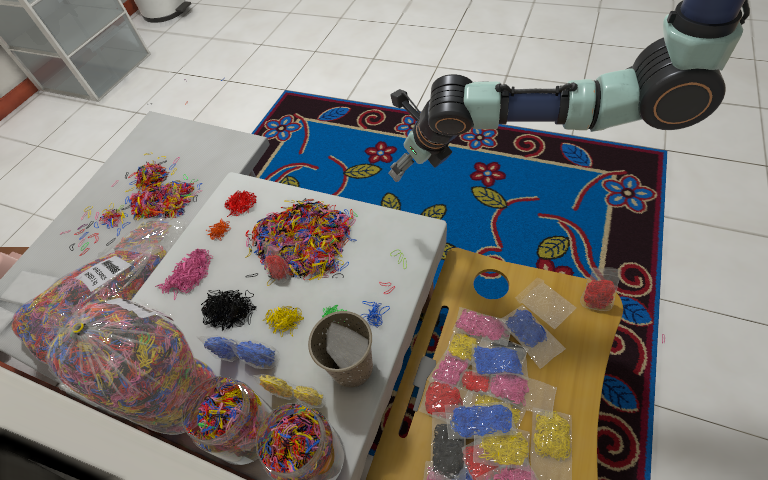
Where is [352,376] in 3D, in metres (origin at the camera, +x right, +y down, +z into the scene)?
(-0.054, 0.232, 0.772)

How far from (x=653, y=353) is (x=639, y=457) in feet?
0.865

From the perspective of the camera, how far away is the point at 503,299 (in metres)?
1.004

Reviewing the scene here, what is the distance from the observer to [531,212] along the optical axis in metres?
1.453

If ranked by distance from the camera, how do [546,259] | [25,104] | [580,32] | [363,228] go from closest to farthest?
[363,228]
[546,259]
[580,32]
[25,104]

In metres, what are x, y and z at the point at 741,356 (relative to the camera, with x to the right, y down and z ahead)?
(0.889, 0.290, 1.129)

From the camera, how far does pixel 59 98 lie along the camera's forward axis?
2145 millimetres

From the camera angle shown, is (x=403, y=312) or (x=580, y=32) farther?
(x=580, y=32)

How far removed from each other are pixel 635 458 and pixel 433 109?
35.72 inches

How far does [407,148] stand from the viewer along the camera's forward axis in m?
0.831

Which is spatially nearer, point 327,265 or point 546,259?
point 327,265

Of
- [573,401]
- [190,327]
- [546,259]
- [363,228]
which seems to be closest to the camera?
[573,401]

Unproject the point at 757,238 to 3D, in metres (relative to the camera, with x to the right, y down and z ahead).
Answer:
(1.083, -0.004, 1.317)

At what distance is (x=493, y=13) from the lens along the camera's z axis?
85.67 inches

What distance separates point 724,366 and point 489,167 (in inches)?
34.29

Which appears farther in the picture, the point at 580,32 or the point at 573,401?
the point at 580,32

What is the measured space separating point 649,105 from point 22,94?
2.621 metres

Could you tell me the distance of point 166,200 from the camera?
1.211 m

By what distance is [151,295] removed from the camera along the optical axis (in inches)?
39.41

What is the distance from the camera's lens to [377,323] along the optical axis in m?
0.897

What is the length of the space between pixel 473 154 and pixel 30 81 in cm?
212.2

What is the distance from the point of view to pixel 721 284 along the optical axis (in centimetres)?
124.6

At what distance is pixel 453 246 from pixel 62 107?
194.1 cm
